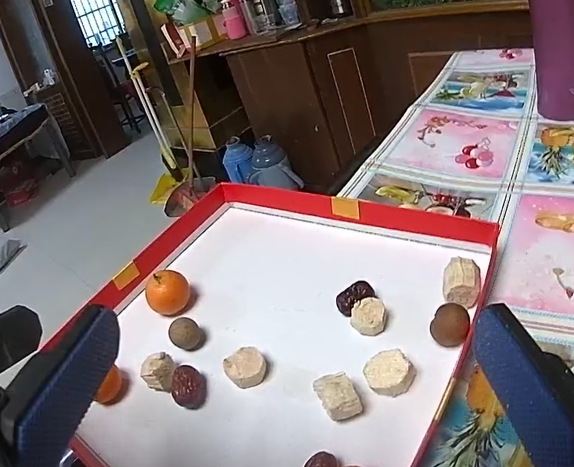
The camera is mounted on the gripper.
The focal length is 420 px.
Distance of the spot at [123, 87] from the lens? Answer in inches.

I'd say 145.6 in.

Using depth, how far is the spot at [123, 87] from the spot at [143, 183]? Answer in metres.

Straight line: 1.522 m.

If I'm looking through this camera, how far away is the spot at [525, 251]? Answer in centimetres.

Roughly 27.8 cm from the viewpoint.

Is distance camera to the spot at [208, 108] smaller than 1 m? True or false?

false

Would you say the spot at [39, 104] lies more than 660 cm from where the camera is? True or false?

false

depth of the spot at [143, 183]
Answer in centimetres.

Maybe 277.9 cm.

